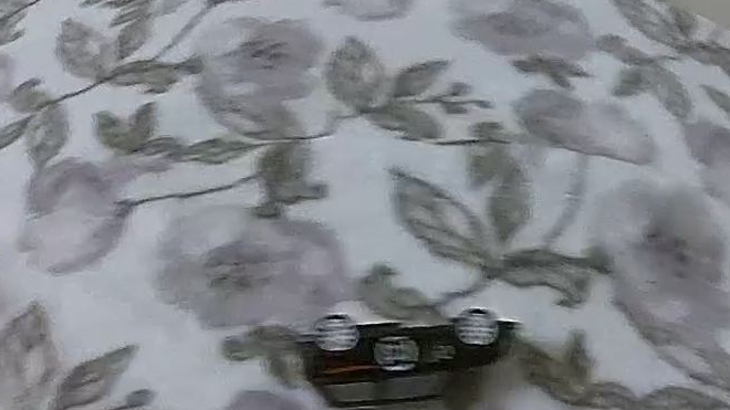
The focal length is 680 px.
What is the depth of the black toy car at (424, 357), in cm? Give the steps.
Real size: about 6.2 cm
Edges: (304, 362), (503, 354)
Apparent size = sqrt((503 - 304)^2 + (362 - 354)^2) = 199 px
Distance = focal length * real size / apparent size = 680 * 6.2 / 199 = 21.2 cm
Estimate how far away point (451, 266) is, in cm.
25.8
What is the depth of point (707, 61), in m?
0.35
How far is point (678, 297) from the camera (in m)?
0.26
